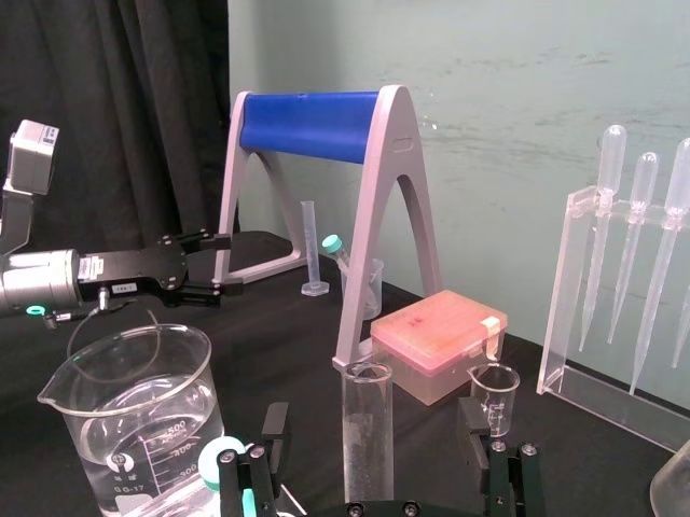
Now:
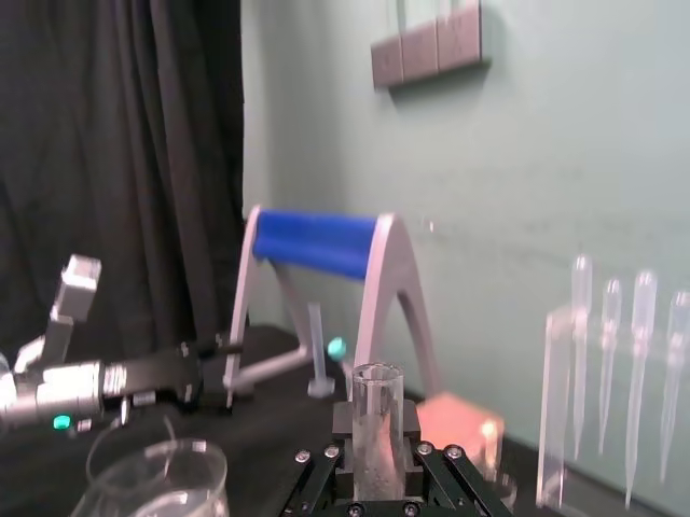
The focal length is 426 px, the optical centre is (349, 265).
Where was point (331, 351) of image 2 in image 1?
[326, 244]
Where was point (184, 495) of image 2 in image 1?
[167, 381]
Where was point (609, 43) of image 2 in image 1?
out of view
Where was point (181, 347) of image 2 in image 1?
[163, 240]
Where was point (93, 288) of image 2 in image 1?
[48, 154]
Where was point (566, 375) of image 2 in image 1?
[581, 262]
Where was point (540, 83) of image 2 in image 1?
out of view
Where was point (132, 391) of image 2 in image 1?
[110, 280]
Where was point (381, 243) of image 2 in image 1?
[382, 117]
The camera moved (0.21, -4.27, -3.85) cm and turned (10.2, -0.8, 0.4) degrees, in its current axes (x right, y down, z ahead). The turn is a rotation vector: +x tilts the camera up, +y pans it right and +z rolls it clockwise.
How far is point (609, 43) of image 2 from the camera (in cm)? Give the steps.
In image 1: out of view, so can't triangulate
Depth by eye ≈ 58.1 cm
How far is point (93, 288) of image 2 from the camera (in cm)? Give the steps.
In image 1: (48, 154)
Lens distortion: small
With the camera's turn undone = (48, 154) rotated by (-10.2, 0.8, -0.4) degrees = (65, 235)
Shift in y = 235 - 288 = -53 px
Pixels from centre = 235 - 265 = -30 px
Depth = (focal length × move down - pixels from centre × move ahead) / shift = (426 × (-4.27) - (-30) × (-3.85)) / (-53) = (-1819.02 - 115.5) / (-53) = -1934.52 / (-53) = 36.5 cm
